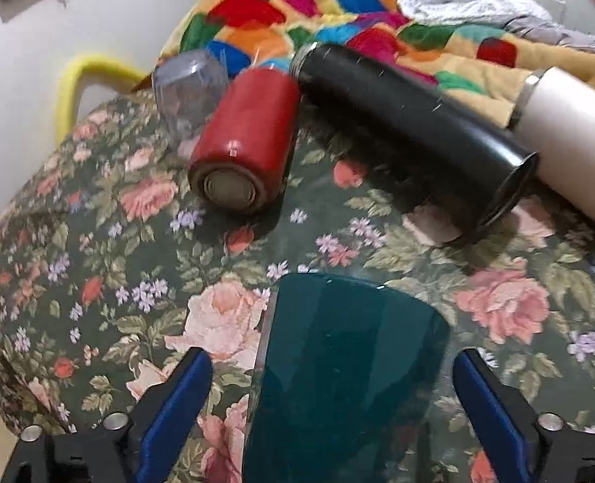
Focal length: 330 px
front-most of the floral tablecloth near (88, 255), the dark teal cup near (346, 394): the dark teal cup
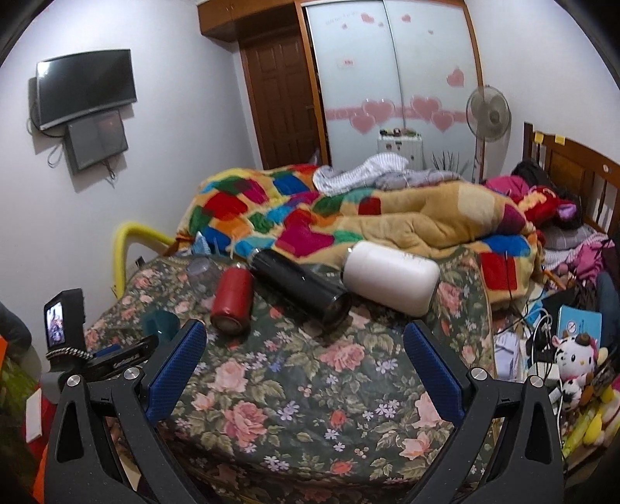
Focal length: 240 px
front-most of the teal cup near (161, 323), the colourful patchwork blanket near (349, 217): the teal cup
